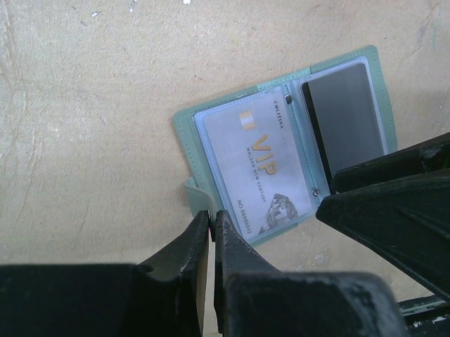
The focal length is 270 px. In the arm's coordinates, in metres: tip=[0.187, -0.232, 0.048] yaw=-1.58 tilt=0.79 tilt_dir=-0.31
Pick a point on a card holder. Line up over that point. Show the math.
Card holder: pixel (314, 147)
Where the gripper would land: (205, 208)
Gap right in the picture ≈ 0.082 m
Gap up in the picture ≈ 0.038 m
Picture right, in the arm's axes = (cos(yaw), sin(yaw)) = (cos(-1.58), sin(-1.58)) = (-0.009, -1.000)
Picture up, in the arm's axes = (-sin(yaw), cos(yaw)) = (1.000, -0.009)
Move = gap right × picture right + gap up × picture up = 0.082 × (-0.009, -1.000) + 0.038 × (1.000, -0.009) = (0.037, -0.082) m
New position = tip + move = (0.187, -0.232) + (0.037, -0.082) = (0.224, -0.314) m
Length of the move = √(0.037² + (-0.082)²) = 0.090 m
Already lined up (within 0.02 m)? 0.090 ≥ 0.02, so no
